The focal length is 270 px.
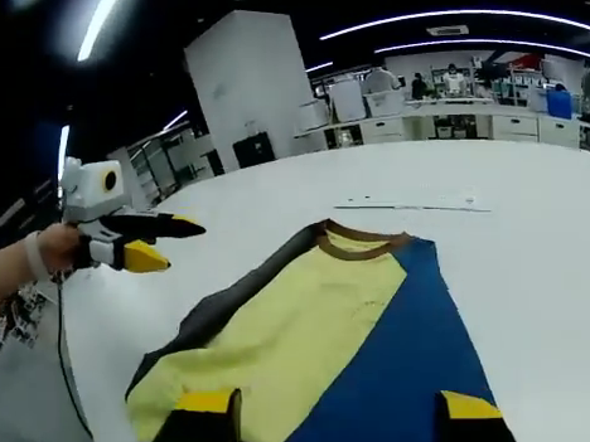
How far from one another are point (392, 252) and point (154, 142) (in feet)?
19.694

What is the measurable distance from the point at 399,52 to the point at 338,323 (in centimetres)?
652.3

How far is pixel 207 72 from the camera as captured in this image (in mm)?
2820

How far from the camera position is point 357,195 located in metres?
0.540

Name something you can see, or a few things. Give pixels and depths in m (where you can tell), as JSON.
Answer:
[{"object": "table", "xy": [571, 276]}, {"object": "garment", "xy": [330, 325], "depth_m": 0.237}]

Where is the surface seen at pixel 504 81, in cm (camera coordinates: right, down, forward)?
(393.9, -312.5, 356.5)

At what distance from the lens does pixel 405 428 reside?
0.379 feet

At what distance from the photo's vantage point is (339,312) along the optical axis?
0.817 ft

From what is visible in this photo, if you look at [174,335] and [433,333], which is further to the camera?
[174,335]

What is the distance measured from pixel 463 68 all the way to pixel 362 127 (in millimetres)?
4432

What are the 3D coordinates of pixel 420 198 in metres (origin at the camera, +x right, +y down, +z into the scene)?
(0.223, -0.047, 0.443)

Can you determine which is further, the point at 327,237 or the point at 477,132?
the point at 477,132

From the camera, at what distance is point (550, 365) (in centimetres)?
10.8

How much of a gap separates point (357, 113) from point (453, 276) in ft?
7.614

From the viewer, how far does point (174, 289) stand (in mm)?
437

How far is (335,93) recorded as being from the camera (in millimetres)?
2263

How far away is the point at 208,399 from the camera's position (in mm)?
81

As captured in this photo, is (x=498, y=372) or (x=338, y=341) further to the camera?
(x=338, y=341)
